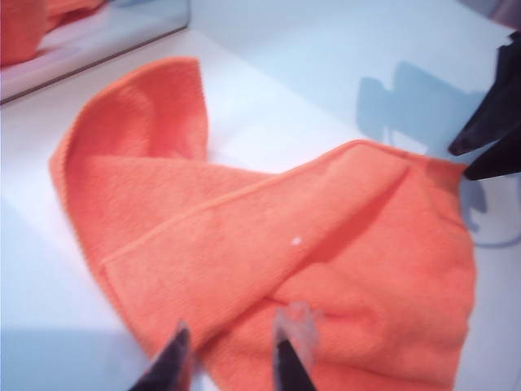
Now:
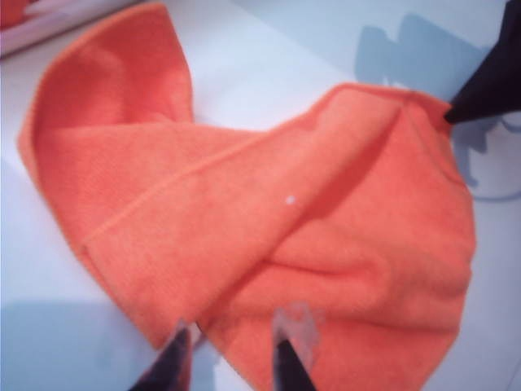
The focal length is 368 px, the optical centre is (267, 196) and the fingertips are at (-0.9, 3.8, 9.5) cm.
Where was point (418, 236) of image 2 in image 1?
[418, 288]
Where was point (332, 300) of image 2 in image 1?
[329, 344]
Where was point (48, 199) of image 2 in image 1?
[73, 221]
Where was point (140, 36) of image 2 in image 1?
[171, 82]
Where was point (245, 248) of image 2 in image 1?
[250, 283]
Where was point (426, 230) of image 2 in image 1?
[427, 283]
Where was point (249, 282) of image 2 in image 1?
[250, 318]
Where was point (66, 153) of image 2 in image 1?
[93, 179]
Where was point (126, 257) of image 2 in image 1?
[140, 281]
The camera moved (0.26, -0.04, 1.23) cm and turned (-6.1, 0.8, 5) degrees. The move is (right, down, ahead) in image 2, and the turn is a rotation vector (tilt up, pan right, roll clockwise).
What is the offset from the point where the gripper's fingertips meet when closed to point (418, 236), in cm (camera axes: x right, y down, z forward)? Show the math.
Same point in image 1: (418, 288)
Lens distortion: small
Without the rotation = (418, 288) rotated by (6.1, -0.8, -5) degrees = (415, 234)
Shift in x = 415 - 418 = -3 px, too small to triangulate
Estimated depth ≈ 23.9 cm
Right of the camera = (x - centre x) · depth / focal length = (418 - 267) · 23.9 / 368 = 9.8 cm
Down from the camera = (y - centre y) · depth / focal length = (236 - 196) · 23.9 / 368 = 2.6 cm
Offset = (right, down, depth) - fingertips = (9.8, 2.6, 23.9) - (-0.9, 3.8, 9.5) = (10.7, -1.2, 14.4) cm
Between the fingers? no
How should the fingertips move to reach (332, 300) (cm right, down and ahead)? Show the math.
Same point in image 1: (329, 344)
Lens distortion: small
Without the rotation = (329, 344) rotated by (6.1, -0.8, -5) degrees = (332, 295)
Shift in y = 295 - 300 = -5 px, too small to triangulate
Estimated depth ≈ 18.0 cm
Right of the camera = (x - centre x) · depth / focal length = (332 - 267) · 18.0 / 368 = 3.2 cm
Down from the camera = (y - centre y) · depth / focal length = (300 - 196) · 18.0 / 368 = 5.1 cm
Offset = (right, down, depth) - fingertips = (3.2, 5.1, 18.0) - (-0.9, 3.8, 9.5) = (4.1, 1.3, 8.5) cm
Between the fingers? no
